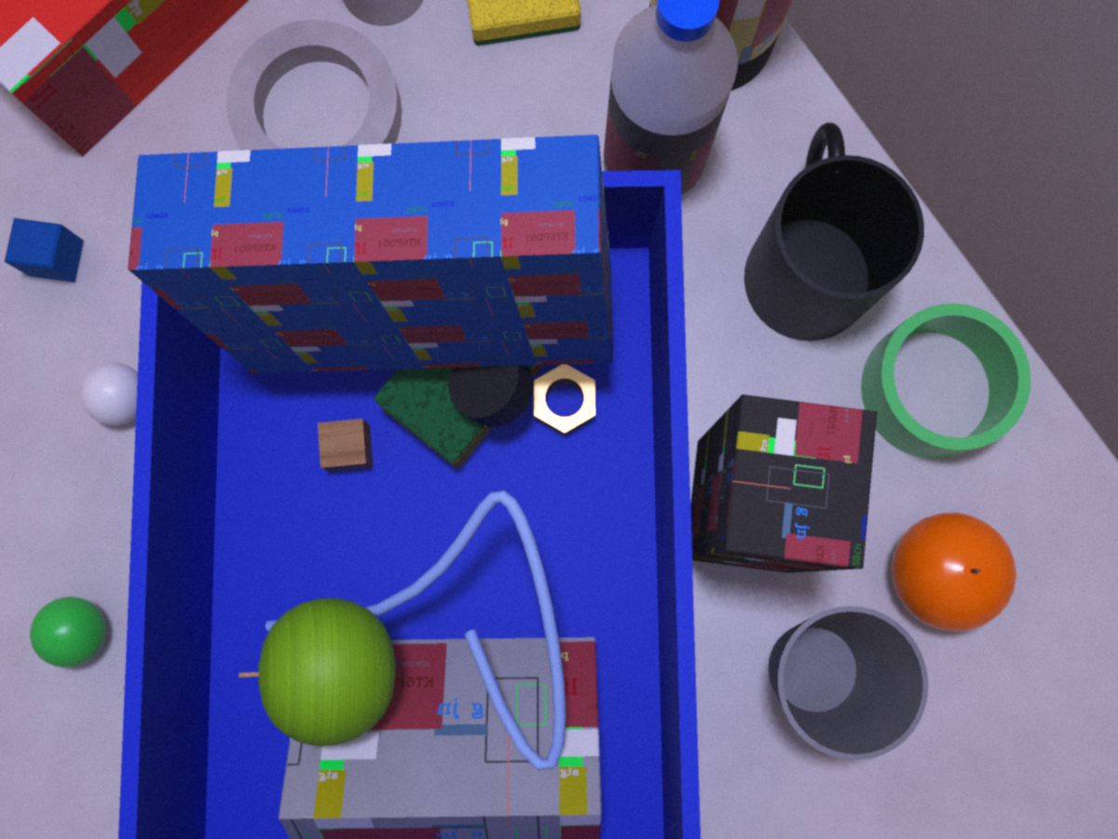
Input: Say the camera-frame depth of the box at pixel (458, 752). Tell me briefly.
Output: Roughly 0.632 m.
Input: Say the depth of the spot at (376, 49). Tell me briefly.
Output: Roughly 0.745 m.
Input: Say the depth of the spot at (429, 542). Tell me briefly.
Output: Roughly 0.719 m.
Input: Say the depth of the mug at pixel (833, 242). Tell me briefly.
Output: Roughly 0.746 m.
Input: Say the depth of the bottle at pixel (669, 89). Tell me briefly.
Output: Roughly 0.593 m.
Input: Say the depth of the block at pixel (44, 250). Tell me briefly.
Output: Roughly 0.712 m.
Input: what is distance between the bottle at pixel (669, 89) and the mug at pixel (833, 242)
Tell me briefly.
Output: 0.205 m or so.
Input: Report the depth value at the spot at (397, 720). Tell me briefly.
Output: Close to 0.644 m.
